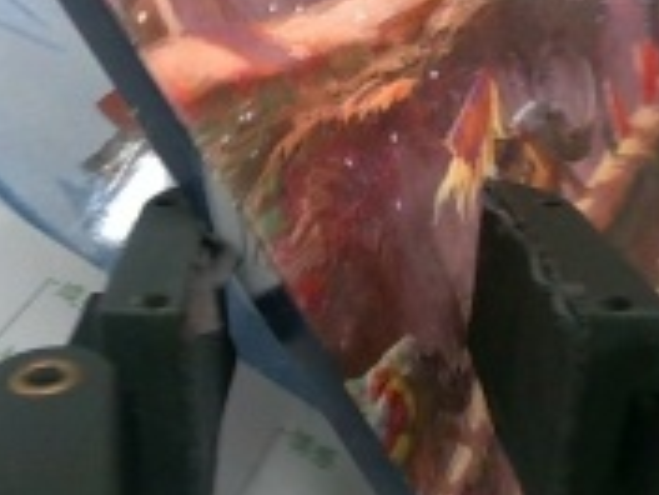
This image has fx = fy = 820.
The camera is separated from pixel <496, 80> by 0.124 m.
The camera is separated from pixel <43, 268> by 0.134 m.
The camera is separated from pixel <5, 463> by 0.062 m.
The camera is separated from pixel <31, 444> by 0.064 m.
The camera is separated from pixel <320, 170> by 0.104 m.
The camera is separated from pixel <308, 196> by 0.102 m.
